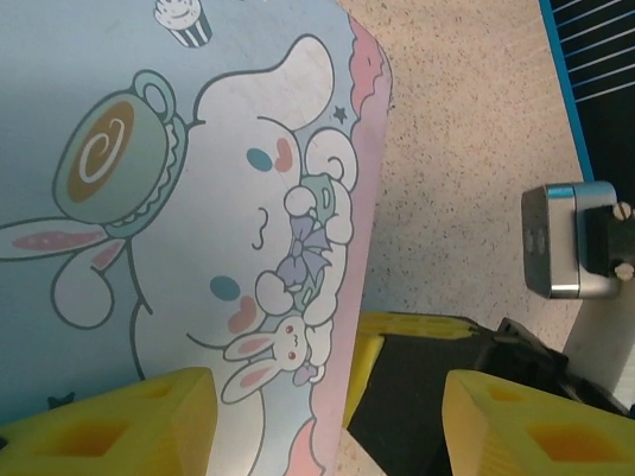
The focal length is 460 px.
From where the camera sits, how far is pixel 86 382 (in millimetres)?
85

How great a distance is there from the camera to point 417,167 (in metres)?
0.30

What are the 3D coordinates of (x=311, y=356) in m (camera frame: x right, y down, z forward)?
(-0.002, 0.031, 0.122)

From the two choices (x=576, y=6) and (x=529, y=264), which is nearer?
(x=529, y=264)

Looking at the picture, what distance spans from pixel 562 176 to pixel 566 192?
0.35m

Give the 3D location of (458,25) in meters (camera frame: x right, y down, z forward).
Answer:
(0.112, -0.169, 0.360)

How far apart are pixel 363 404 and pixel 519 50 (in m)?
0.41

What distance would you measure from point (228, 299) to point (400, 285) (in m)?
0.18

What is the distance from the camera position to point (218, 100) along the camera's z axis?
105 mm

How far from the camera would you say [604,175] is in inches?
21.55

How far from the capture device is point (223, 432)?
10.3 centimetres

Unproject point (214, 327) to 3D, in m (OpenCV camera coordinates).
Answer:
(-0.023, 0.020, 0.104)

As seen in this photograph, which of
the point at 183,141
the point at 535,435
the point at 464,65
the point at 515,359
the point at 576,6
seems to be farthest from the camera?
the point at 576,6

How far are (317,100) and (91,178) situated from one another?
0.06 m

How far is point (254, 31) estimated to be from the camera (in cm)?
11.2

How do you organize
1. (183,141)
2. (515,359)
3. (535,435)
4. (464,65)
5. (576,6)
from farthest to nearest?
(576,6) > (464,65) > (515,359) > (183,141) > (535,435)

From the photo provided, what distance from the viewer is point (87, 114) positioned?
8.5 centimetres

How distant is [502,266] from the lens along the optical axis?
13.90 inches

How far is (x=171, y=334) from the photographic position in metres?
0.10

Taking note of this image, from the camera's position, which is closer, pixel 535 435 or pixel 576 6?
pixel 535 435

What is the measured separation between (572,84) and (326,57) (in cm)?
53.3

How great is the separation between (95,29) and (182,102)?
2.1 cm

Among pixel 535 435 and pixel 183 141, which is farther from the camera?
pixel 183 141
